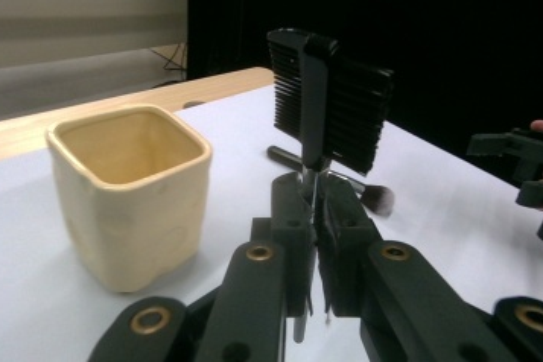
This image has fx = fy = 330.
the cup at (133, 192) - width (cm)	9.6
the cup at (133, 192) observed depth (cm)	17.9
